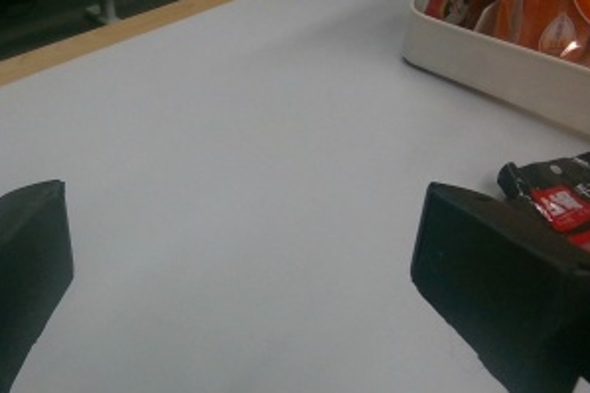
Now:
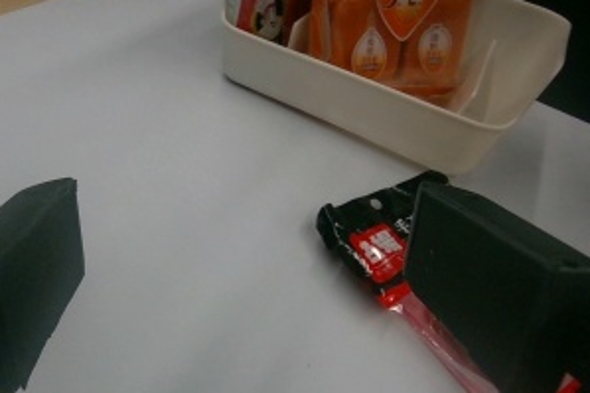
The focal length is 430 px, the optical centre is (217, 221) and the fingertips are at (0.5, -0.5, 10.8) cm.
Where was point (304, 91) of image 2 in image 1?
[485, 71]
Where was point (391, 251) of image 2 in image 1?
[571, 208]
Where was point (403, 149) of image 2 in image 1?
[585, 125]
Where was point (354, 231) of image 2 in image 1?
[534, 188]
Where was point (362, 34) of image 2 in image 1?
[552, 19]
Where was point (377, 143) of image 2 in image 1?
[557, 120]
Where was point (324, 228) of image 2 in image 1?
[505, 182]
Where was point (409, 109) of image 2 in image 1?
out of view
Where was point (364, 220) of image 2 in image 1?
[543, 181]
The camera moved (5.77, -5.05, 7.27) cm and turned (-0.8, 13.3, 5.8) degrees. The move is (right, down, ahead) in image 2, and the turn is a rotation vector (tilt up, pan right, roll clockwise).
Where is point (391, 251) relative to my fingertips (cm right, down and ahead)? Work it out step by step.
Same point in image 1: (571, 208)
Lens distortion: small
With the camera's turn undone = (571, 208) rotated by (0.8, -13.3, -5.8) degrees = (426, 178)
Disparity in y = 178 − 251 = -73 px
Pixels from centre = 178 − 221 = -43 px
Depth = (focal length × move down − pixels from centre × move ahead) ÷ disparity = (430 × (-5.05) − (-43) × 7.27) ÷ (-73) = (-2171.5 − (-312.61)) ÷ (-73) = -1858.89 ÷ (-73) = 25.5 cm
Right of the camera = (x − centre x) × depth ÷ focal length = (391 − 217) × 25.5 ÷ 430 = 10.3 cm
Down from the camera = (y − centre y) × depth ÷ focal length = (251 − 221) × 25.5 ÷ 430 = 1.8 cm
From the fingertips = (right, down, depth) − fingertips = (10.3, 1.8, 25.5) − (0.5, -0.5, 10.8) = (9.8, 2.3, 14.7) cm
Is that point where the fingertips would close? no
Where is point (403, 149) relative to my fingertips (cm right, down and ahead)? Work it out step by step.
Same point in image 1: (585, 125)
Lens distortion: small
With the camera's turn undone = (585, 125) rotated by (0.8, -13.3, -5.8) degrees = (430, 106)
Disparity in y = 106 − 149 = -43 px
Pixels from centre = 106 − 221 = -115 px
Depth = (focal length × move down − pixels from centre × move ahead) ÷ disparity = (430 × (-5.05) − (-115) × 7.27) ÷ (-43) = (-2171.5 − (-836.05)) ÷ (-43) = -1335.45 ÷ (-43) = 31.1 cm
Right of the camera ≈ 13.6 cm
Down from the camera ≈ -5.3 cm
From the fingertips = (right, down, depth) − fingertips = (13.6, -5.3, 31.1) − (0.5, -0.5, 10.8) = (13.1, -4.8, 20.3) cm
Is that point where the fingertips would close? no
